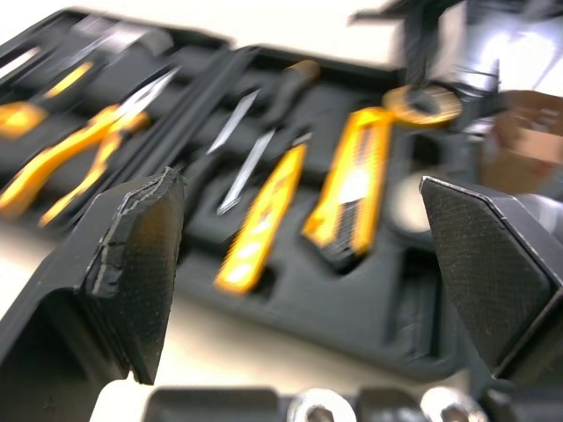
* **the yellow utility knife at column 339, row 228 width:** 3.7 centimetres
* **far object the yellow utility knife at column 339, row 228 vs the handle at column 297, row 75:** the handle
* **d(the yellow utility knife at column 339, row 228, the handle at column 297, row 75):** 15.0 centimetres
